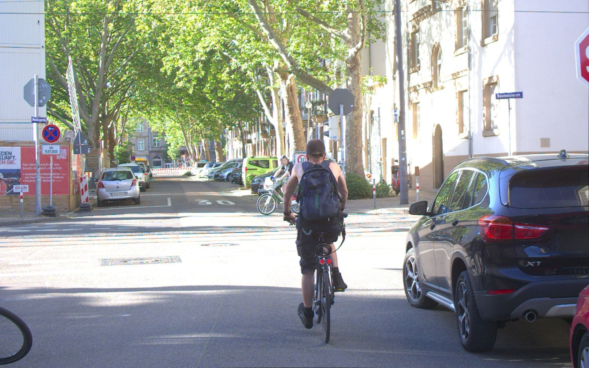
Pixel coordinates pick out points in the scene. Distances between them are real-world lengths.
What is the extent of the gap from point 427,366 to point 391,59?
5332 centimetres

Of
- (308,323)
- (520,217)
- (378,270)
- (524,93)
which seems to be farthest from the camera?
(524,93)

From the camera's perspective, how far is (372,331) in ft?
32.9

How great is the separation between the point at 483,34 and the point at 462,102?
3.64 m

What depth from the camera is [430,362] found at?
8.46 metres

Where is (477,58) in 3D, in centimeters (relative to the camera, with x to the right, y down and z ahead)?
(685, -448, 3889)

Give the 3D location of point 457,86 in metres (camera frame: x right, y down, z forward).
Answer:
(6.52, -3.69, 41.52)

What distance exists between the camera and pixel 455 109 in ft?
138

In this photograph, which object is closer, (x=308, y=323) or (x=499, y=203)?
(x=499, y=203)

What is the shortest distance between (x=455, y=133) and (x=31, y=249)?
24534mm

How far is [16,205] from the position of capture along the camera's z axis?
37.5 m

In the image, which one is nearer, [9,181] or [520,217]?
[520,217]

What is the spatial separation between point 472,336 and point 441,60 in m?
36.0

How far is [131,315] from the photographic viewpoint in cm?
1130

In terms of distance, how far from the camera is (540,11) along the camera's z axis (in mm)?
33776

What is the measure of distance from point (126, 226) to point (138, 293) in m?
15.1

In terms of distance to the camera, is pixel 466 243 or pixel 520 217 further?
pixel 466 243

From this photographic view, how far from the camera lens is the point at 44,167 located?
124 feet

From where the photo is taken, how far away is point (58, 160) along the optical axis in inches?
1490

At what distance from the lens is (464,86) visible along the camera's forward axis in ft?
133

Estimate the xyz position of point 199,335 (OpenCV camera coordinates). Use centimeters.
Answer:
(-86, 142, 966)

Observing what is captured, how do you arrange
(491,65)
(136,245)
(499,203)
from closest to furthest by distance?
(499,203) < (136,245) < (491,65)

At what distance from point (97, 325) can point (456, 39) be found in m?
32.7
